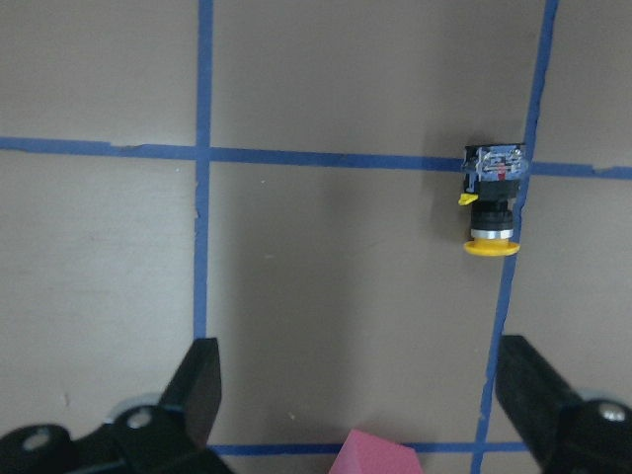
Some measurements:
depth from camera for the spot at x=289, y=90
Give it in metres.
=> 0.323
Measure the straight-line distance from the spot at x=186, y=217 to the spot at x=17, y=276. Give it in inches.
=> 5.2
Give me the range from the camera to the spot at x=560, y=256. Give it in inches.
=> 14.5
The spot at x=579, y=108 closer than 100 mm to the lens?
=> No
